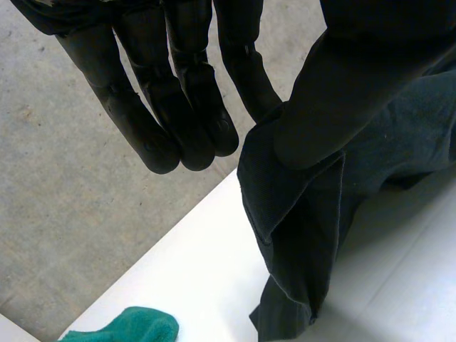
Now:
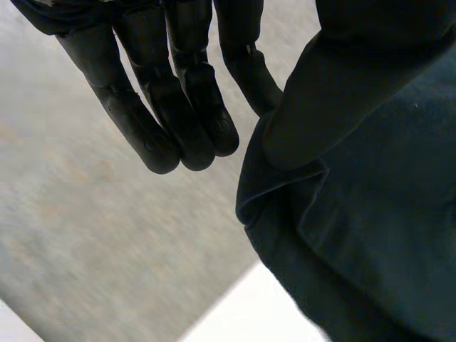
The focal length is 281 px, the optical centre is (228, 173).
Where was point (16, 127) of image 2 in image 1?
out of view
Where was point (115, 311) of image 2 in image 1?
[40, 255]
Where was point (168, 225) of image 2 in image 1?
[94, 170]
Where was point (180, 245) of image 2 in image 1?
[108, 190]
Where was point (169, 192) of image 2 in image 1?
[94, 136]
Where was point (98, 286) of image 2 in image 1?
[19, 231]
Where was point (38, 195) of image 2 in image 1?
out of view
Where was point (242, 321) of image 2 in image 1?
[166, 258]
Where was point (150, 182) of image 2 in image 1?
[72, 125]
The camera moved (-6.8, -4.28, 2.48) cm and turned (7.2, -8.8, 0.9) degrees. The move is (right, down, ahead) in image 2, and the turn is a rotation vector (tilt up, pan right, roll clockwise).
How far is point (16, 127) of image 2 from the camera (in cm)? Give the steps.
Match in image 1: out of view, so can't triangulate
Depth by eye ≈ 55.2 cm
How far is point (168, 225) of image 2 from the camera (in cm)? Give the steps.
Match in image 1: (94, 170)
Lens distortion: small
Corrected for the turn = (94, 170) rotated by (-7.2, 8.8, -0.9) degrees = (143, 206)
Parallax in x = 143 - 168 = -25 px
Pixels from centre = 143 - 228 = -85 px
Depth = (focal length · move right - pixels from centre · move ahead) / parallax = (281 · (-6.8) - (-85) · 2.48) / (-25) = (-1910.8 - (-210.8)) / (-25) = -1700 / (-25) = 68.0 cm
